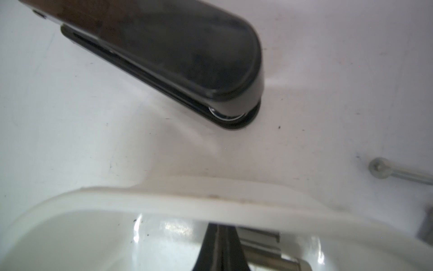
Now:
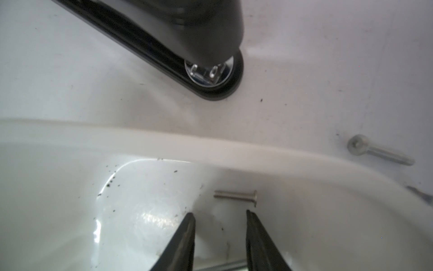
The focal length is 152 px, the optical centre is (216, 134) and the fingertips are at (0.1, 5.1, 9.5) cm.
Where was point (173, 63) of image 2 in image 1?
[196, 101]
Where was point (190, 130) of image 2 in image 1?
[213, 159]
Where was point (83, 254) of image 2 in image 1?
out of view
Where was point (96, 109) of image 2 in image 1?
[128, 143]
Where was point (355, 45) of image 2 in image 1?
[371, 67]
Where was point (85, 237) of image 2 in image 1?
[125, 257]
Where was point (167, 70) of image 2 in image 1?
[191, 107]
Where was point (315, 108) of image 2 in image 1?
[333, 132]
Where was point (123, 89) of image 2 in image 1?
[151, 124]
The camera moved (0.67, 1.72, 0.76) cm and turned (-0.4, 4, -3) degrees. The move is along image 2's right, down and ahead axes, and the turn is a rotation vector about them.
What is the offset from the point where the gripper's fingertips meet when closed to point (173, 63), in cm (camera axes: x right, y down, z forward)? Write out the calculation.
Match in image 1: (196, 101)
Lens distortion: small
With the camera's turn undone = (196, 101) rotated by (0.4, -4, 3) degrees = (187, 98)
Parallax in y = 98 − 63 = 35 px
Pixels from centre = 98 − 134 = -36 px
Depth = (focal length × move down − pixels from centre × move ahead) ÷ parallax = (152 × 1.72 − (-36) × 0.76) ÷ 35 = (261.44 − (-27.36)) ÷ 35 = 288.8 ÷ 35 = 8.3 cm
Right of the camera ≈ -2.3 cm
Down from the camera ≈ -3.6 cm
Offset = (right, down, depth) − fingertips = (-2.3, -3.6, 8.3) − (0.1, 5.1, 9.5) = (-2.4, -8.7, -1.2) cm
Between the fingers? no
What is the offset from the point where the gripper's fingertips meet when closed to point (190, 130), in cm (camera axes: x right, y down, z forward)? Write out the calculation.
Match in image 1: (213, 159)
Lens distortion: small, but non-square pixels can throw off triangulation
Estimated depth ≈ 9.9 cm
Right of the camera = (x − centre x) × depth ÷ focal length = (190 − 216) × 9.9 ÷ 152 = -1.7 cm
Down from the camera = (y − centre y) × depth ÷ focal length = (130 − 134) × 9.9 ÷ 152 = -0.3 cm
Offset = (right, down, depth) − fingertips = (-1.7, -0.3, 9.9) − (0.1, 5.1, 9.5) = (-1.8, -5.4, 0.4) cm
Between the fingers? no
